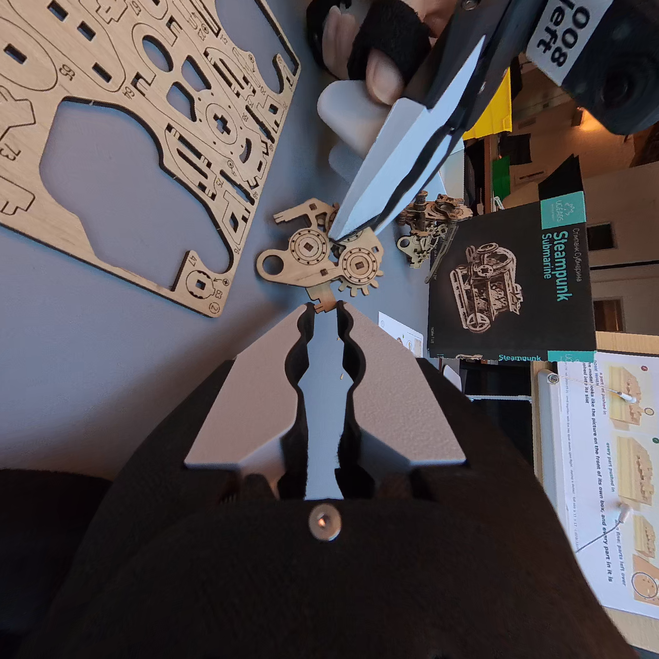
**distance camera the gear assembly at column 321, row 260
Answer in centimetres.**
Maybe 14.1 centimetres.

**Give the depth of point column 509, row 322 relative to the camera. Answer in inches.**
Maybe 13.1 inches.

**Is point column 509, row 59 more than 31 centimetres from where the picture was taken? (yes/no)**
No

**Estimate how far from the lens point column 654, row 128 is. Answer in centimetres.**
It's roughly 411.3 centimetres from the lens.

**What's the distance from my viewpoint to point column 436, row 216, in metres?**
I'd say 0.271 metres.

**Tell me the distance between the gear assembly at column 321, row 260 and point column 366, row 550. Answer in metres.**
0.119 metres or so.

